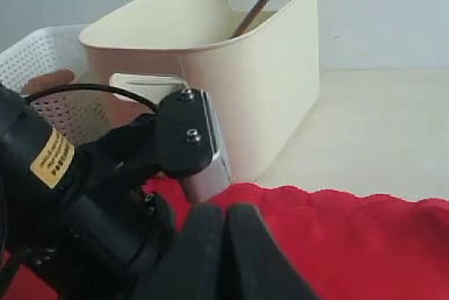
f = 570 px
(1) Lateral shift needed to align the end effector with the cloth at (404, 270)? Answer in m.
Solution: 0.116 m to the right
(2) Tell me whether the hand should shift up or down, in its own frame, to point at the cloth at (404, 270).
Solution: down
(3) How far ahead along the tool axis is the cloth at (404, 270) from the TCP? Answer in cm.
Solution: approx. 19.1 cm
